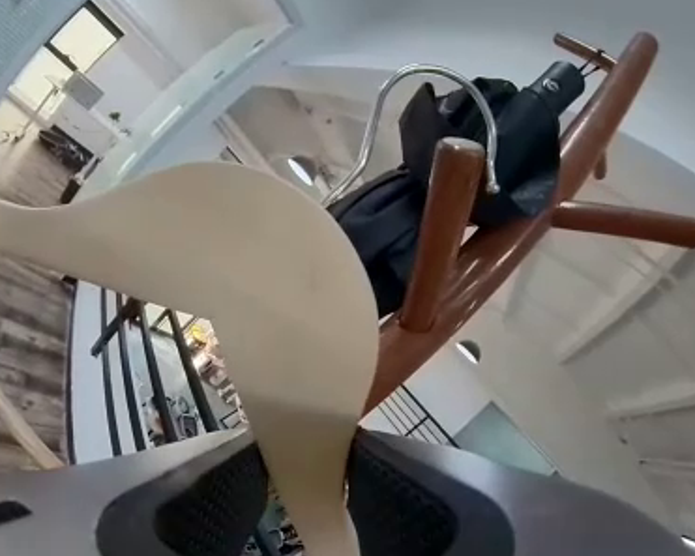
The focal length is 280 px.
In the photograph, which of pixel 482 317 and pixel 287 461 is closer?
pixel 287 461

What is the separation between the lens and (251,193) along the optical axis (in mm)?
91

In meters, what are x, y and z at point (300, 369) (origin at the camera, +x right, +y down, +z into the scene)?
(-0.016, 0.032, 0.093)

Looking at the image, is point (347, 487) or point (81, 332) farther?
point (81, 332)

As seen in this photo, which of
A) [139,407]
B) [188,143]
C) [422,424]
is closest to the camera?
[139,407]

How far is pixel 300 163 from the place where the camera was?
168.84 inches

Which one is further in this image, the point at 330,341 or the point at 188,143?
the point at 188,143

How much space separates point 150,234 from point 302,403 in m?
0.082

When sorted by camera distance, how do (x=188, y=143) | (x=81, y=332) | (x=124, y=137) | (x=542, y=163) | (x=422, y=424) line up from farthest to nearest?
1. (x=422, y=424)
2. (x=124, y=137)
3. (x=188, y=143)
4. (x=81, y=332)
5. (x=542, y=163)

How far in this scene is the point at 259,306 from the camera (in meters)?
0.091

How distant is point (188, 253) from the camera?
88mm

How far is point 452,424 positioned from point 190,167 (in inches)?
253.06

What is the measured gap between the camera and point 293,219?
0.093 meters

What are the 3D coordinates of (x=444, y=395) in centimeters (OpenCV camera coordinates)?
(207.3, 242.9, 558.2)

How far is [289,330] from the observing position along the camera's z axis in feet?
0.304

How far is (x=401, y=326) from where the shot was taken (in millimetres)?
153

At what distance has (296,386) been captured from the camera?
93 mm

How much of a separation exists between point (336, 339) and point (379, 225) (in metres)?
0.091

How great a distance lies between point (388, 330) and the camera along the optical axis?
15.7 centimetres

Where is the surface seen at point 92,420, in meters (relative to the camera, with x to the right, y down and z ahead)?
(-1.156, 0.658, 0.903)

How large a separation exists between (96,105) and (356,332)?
447.6 centimetres

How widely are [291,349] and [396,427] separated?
6527 millimetres

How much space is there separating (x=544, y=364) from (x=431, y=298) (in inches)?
235.00
